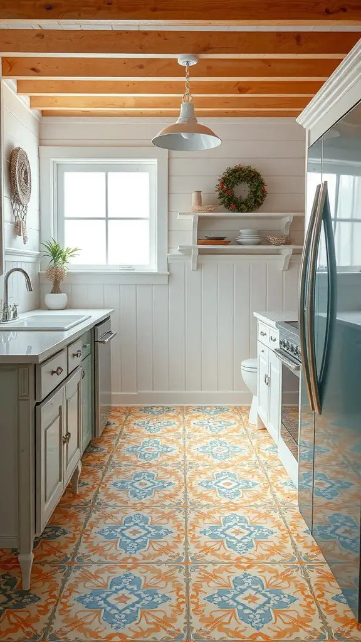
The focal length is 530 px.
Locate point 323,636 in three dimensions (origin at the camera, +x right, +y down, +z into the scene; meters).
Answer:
(0.46, 1.02, 1.73)

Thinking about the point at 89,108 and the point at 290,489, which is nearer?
the point at 290,489

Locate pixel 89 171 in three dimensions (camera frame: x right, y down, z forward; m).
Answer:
(-0.79, -1.30, 4.65)

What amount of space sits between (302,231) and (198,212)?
3.11 feet

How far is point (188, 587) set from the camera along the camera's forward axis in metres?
2.01

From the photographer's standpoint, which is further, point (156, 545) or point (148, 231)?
point (148, 231)

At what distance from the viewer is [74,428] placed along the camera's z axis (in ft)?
9.12

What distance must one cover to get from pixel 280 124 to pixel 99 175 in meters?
1.62

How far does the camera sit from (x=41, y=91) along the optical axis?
388 cm

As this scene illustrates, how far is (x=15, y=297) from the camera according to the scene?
3.80 meters

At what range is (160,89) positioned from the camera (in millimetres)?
3928

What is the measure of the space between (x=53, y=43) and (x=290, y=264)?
8.38ft

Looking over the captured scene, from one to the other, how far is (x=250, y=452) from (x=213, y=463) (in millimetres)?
320

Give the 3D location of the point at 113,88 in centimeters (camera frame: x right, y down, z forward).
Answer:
(-50, -172, 394)

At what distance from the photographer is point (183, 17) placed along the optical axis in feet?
8.75

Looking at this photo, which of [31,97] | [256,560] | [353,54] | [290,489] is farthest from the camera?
[31,97]

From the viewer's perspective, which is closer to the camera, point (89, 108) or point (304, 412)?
point (304, 412)

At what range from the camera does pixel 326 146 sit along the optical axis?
207 cm

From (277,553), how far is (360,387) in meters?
0.97

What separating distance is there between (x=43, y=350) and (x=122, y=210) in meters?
2.85

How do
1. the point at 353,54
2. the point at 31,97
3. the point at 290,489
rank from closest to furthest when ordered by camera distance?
the point at 353,54 < the point at 290,489 < the point at 31,97

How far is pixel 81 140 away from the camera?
455 centimetres

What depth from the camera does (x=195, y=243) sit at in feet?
14.5
